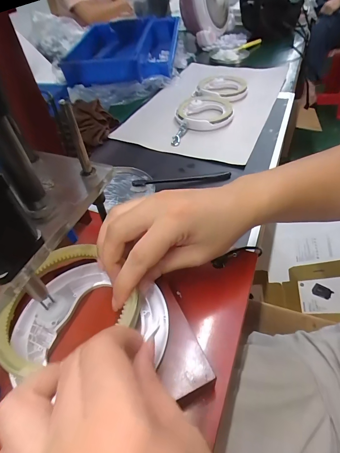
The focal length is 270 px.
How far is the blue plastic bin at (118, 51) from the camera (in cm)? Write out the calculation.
Opposite edges: (60, 61), (175, 51)
Real size ~ 33.0 cm
Size in the image = sqrt((175 - 60)**2 + (61 - 51)**2) = 115 px
Depth = focal length * real size / size in the image = 270 * 33.0 / 115 = 77.5 cm
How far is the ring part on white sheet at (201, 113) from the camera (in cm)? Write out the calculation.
Opposite edges: (175, 114), (233, 114)
Real size ~ 13.7 cm
Size in the image = 233 - 175 = 58 px
Depth = focal length * real size / size in the image = 270 * 13.7 / 58 = 63.8 cm
